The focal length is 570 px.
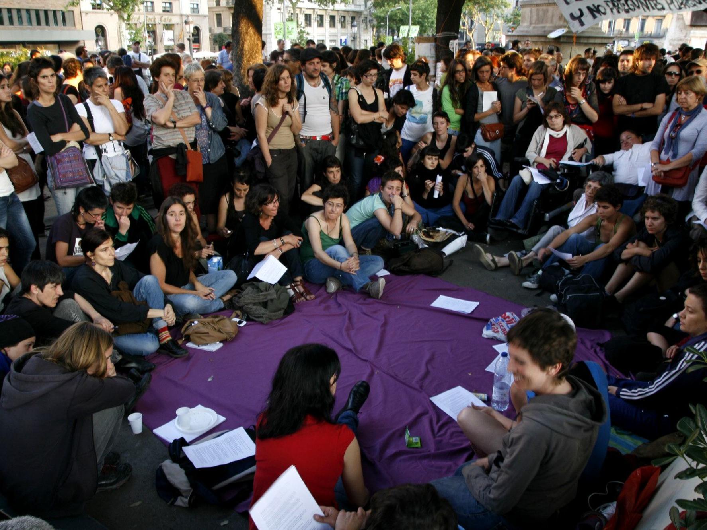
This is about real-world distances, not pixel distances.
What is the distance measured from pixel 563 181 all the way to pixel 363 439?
435 cm

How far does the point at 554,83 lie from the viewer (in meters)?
8.07

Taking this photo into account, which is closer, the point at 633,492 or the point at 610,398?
the point at 633,492

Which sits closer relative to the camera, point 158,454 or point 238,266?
point 158,454

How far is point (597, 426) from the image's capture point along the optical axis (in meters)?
2.31

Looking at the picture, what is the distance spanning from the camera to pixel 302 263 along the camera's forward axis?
18.7 ft

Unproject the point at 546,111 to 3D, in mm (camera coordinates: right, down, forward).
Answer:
(2310, -1839, 6765)

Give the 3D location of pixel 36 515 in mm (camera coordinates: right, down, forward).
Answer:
(-1492, 1180, 2667)

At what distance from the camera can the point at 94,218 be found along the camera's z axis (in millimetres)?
4665

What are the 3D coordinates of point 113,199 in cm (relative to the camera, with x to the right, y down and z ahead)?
(-212, -57, 499)

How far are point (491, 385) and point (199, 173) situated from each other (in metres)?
3.67

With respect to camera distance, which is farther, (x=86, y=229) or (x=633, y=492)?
(x=86, y=229)

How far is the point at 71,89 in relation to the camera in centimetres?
713

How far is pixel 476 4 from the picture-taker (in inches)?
1880

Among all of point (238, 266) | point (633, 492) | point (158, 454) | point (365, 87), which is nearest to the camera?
point (633, 492)

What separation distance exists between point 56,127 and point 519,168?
537cm

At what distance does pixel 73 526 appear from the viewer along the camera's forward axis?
269 centimetres

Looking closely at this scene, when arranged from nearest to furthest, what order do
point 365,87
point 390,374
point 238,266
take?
point 390,374 < point 238,266 < point 365,87

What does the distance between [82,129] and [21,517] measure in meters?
4.28

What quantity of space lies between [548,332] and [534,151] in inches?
196

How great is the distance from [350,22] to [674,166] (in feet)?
225

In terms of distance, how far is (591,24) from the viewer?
8.02 m

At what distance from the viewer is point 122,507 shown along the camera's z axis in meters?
3.06
